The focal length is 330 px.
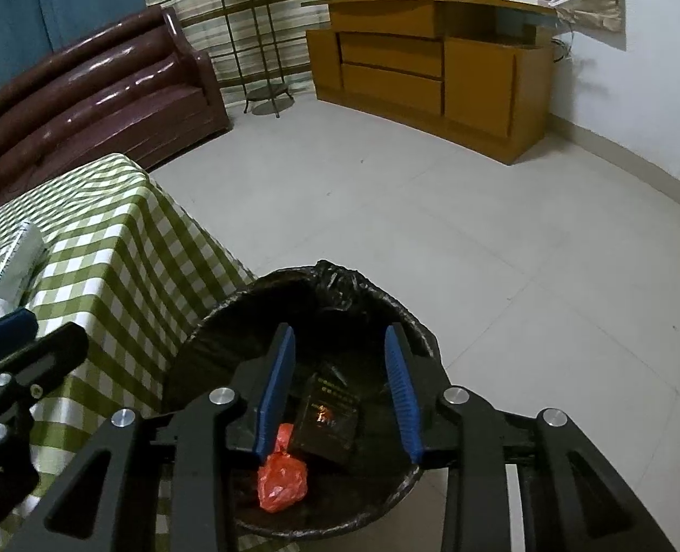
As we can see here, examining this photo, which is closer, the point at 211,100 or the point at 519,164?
the point at 519,164

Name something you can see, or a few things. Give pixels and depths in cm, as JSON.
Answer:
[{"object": "bin", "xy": [211, 335], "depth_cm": 27.7}, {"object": "dark packet", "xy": [332, 418], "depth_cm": 27.8}, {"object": "red bag", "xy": [281, 483], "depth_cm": 21.8}]

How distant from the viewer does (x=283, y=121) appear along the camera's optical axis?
1757 mm

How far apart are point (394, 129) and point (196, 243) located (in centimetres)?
142.5

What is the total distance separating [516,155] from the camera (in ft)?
3.89

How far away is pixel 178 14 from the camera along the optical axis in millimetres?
1562

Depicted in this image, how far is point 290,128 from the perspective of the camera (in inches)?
65.77

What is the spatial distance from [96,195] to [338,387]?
1.068ft

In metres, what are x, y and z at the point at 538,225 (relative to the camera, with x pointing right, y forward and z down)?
(0.655, 0.959, -0.156)

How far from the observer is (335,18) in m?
1.33

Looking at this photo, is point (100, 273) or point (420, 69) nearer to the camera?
point (100, 273)

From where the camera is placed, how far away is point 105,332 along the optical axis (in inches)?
6.46

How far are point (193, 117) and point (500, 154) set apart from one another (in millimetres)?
1593

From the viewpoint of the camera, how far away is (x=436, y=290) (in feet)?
2.83

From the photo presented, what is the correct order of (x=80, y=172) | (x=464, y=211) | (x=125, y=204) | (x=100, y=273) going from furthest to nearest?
(x=464, y=211), (x=80, y=172), (x=125, y=204), (x=100, y=273)

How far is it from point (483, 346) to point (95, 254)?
30.16 inches

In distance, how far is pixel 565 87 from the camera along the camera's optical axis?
1137 mm

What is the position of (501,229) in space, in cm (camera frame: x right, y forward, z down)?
(51.6, 97.5, -14.3)
